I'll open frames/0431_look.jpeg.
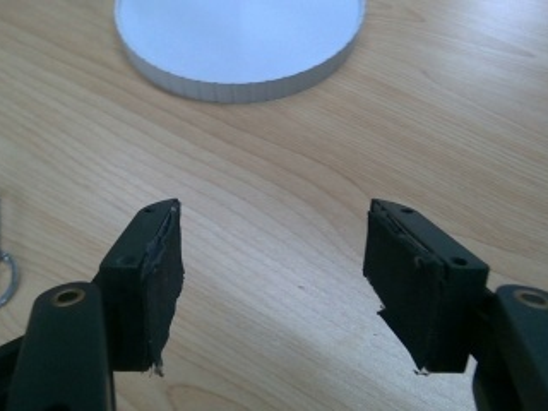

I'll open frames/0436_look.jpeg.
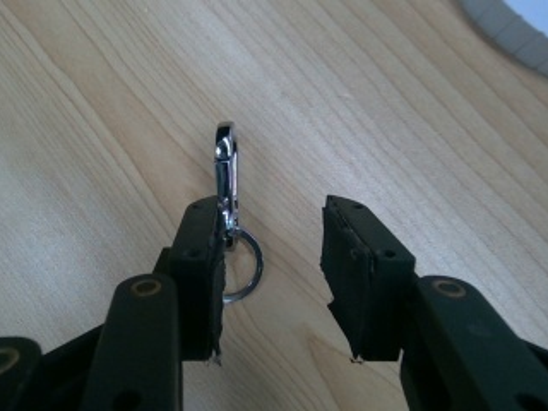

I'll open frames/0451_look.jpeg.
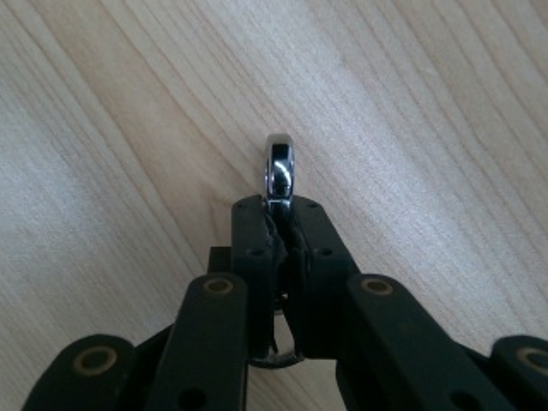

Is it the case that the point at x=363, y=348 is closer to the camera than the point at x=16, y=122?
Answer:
yep
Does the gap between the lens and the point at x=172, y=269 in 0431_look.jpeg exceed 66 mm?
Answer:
yep
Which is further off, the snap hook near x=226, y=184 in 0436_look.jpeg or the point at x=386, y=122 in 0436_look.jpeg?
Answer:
point at x=386, y=122 in 0436_look.jpeg
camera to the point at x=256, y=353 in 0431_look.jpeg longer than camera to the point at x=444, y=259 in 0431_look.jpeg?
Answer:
yep
